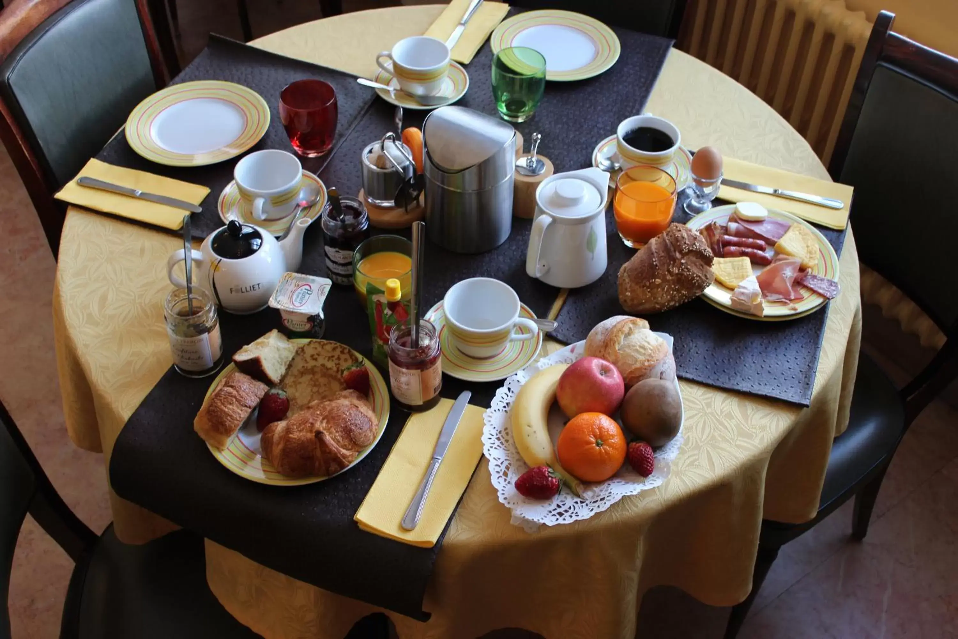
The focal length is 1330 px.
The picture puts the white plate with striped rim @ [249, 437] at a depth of 1.49 m.
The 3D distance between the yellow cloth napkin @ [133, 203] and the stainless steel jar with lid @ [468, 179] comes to 0.46 m.
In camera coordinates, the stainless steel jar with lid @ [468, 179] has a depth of 1.63 m.
